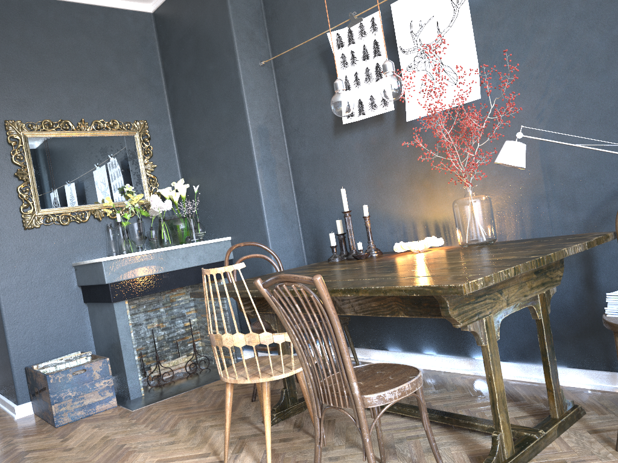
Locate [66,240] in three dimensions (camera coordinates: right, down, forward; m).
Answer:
(-1.78, 0.01, 3.92)

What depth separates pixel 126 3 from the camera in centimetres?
435

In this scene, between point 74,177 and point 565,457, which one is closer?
point 565,457

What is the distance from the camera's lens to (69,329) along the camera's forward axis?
3.88 meters

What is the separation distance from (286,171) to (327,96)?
646 millimetres

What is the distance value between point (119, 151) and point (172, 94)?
2.21 feet

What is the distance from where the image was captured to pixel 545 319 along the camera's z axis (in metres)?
2.09

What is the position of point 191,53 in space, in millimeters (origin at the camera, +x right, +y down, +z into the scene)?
(-908, -1446, 4142)

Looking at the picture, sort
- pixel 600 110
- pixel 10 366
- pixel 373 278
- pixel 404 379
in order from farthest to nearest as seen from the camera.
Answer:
pixel 10 366 → pixel 600 110 → pixel 373 278 → pixel 404 379

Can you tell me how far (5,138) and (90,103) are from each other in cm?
68

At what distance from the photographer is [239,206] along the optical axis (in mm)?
3949

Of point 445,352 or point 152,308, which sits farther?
point 152,308

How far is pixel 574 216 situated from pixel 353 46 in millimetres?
1575

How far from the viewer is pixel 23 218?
12.2 ft

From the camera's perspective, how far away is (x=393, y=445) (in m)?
2.21

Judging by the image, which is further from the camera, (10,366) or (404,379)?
(10,366)

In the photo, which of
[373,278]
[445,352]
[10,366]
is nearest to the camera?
[373,278]

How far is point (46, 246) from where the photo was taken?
12.6 ft

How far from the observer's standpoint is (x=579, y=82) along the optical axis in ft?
7.65

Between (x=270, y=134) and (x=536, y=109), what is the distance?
74.5 inches

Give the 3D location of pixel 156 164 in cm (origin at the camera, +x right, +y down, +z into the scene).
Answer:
(-126, -62, 442)

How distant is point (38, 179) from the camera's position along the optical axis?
381cm

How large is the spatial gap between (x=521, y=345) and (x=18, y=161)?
3441 mm
